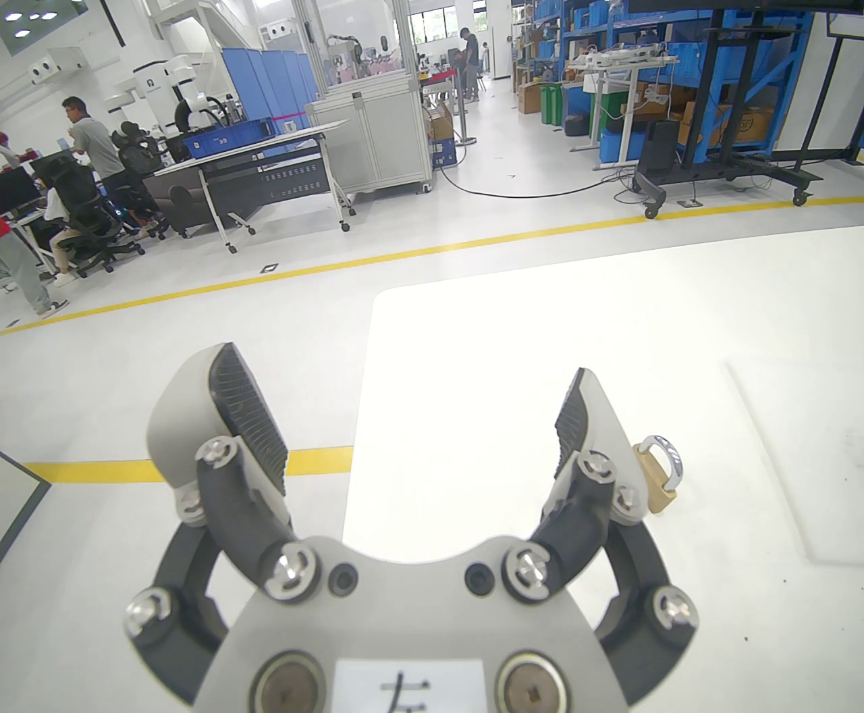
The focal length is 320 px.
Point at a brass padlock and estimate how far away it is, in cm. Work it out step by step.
Pixel: (661, 486)
Edges: (652, 435), (669, 503)
Apparent span = sqrt((669 - 652)^2 + (503 - 435)^2) = 70 px
Real span: about 5.3 cm
Depth = focal length * real span / apparent span = 320 * 5.3 / 70 = 24.2 cm
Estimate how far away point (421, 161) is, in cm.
292.0
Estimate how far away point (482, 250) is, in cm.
208.7
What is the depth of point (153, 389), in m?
1.745
